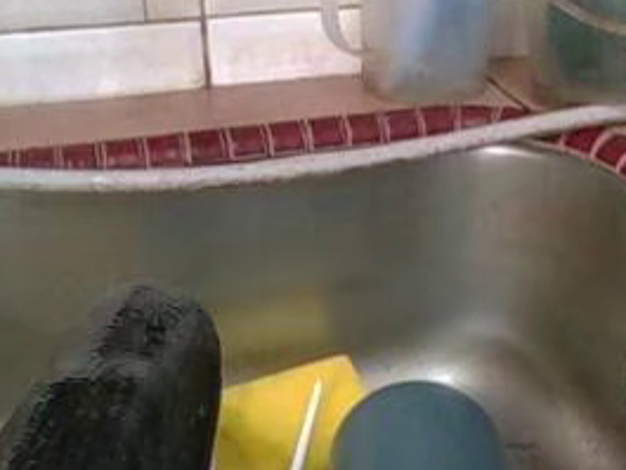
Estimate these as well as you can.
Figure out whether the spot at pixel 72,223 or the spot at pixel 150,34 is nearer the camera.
The spot at pixel 72,223.

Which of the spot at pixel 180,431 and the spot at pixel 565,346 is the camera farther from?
The spot at pixel 565,346.

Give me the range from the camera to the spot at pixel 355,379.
Approximately 0.487 meters.

